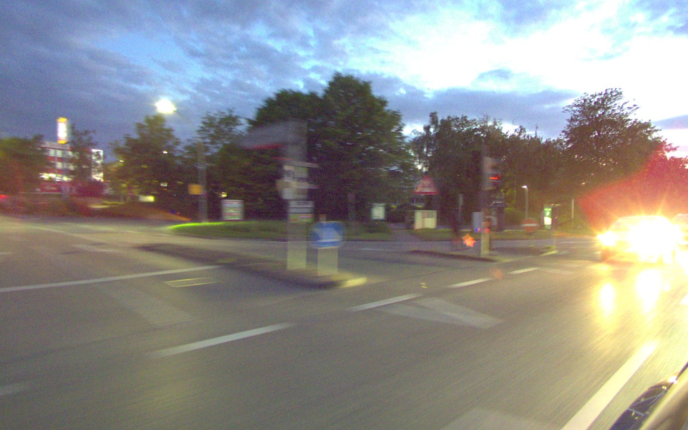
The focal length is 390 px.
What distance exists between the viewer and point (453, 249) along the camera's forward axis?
16.4 m

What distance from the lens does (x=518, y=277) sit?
9.49 metres

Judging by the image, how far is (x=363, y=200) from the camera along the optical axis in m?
32.1

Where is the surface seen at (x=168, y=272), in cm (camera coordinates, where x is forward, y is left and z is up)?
(989, 457, -144)

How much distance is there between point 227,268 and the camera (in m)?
10.6

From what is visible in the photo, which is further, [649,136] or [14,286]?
[649,136]

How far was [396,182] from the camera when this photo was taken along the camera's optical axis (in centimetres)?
3269

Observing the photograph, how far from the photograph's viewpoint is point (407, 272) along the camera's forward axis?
10435mm

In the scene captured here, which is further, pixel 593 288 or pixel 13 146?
pixel 13 146

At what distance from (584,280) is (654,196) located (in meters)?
58.4

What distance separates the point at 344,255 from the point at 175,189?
111ft

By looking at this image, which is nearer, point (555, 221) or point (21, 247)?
point (21, 247)

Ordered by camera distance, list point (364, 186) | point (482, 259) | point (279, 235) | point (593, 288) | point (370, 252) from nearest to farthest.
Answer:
point (593, 288)
point (482, 259)
point (370, 252)
point (279, 235)
point (364, 186)

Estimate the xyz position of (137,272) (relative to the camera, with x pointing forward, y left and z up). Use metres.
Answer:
(9.79, 5.37, -1.45)

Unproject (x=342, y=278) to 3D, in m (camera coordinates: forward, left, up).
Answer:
(8.32, 0.04, -1.32)

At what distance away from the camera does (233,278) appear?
30.3 feet

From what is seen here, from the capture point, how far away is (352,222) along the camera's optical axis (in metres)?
29.6

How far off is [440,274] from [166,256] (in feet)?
29.4

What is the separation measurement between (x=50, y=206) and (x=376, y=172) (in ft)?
108

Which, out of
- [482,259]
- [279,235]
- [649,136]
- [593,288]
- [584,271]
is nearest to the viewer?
[593,288]

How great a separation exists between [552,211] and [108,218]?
4184 centimetres

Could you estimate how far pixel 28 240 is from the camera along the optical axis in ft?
59.8

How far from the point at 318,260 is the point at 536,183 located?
6870 cm
